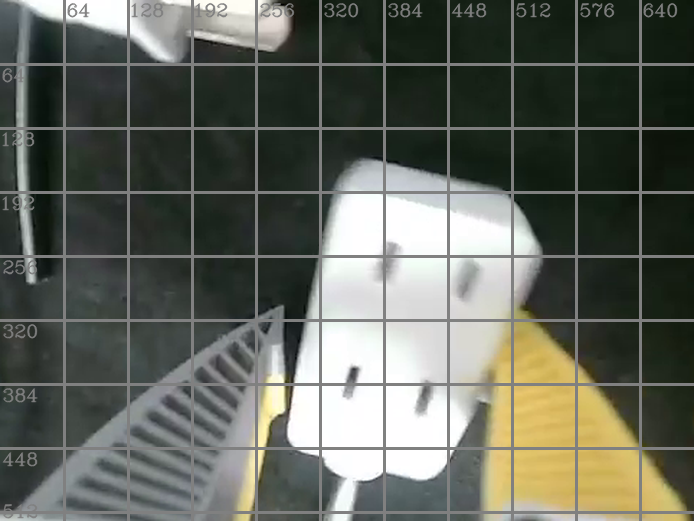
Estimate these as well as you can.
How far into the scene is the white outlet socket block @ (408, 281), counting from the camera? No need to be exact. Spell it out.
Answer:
ten centimetres
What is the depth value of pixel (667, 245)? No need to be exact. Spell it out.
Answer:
eleven centimetres
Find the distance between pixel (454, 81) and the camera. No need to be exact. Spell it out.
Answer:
ten centimetres
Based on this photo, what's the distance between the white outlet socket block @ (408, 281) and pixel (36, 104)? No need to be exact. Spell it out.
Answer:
seven centimetres
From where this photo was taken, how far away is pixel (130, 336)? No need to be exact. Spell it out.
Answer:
thirteen centimetres
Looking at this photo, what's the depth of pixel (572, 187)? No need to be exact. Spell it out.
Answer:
eleven centimetres
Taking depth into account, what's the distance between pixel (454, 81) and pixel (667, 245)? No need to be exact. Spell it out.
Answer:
five centimetres
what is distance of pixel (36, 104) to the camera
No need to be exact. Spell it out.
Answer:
eleven centimetres
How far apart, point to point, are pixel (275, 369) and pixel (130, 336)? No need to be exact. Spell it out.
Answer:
three centimetres
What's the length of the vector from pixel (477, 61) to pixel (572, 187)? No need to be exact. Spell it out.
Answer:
three centimetres
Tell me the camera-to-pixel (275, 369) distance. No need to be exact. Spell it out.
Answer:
eleven centimetres
